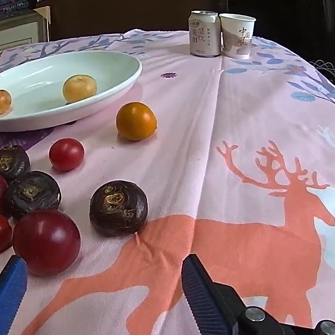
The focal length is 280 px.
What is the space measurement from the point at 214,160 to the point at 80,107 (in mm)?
139

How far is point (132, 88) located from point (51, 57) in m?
0.184

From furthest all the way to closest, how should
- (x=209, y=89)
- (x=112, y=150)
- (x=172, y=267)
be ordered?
(x=209, y=89)
(x=112, y=150)
(x=172, y=267)

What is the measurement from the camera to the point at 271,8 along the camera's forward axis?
1.017 meters

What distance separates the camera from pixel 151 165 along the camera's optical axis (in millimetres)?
234

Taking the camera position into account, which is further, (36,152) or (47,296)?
(36,152)

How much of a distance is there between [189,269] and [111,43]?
610 mm

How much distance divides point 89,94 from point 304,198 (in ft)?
0.818

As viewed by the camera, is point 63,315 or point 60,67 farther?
point 60,67

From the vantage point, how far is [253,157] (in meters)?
0.244

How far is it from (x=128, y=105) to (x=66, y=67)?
0.244 m

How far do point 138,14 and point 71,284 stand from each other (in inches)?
50.91

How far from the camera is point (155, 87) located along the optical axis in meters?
0.379

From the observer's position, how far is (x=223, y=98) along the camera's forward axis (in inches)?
13.41

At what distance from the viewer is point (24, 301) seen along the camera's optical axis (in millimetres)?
127

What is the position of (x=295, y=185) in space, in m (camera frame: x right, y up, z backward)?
(0.108, -0.012, -0.215)

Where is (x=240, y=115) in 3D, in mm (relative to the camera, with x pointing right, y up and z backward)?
(83, 58, -301)

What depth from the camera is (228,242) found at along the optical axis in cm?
17.0

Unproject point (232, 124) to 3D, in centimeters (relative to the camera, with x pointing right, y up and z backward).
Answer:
(6.9, 4.5, -28.5)

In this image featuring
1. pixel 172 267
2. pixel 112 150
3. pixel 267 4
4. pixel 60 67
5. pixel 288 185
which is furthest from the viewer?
pixel 267 4

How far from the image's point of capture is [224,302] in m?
0.084

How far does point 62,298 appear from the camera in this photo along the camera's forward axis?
0.131 m

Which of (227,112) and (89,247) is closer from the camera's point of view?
(89,247)
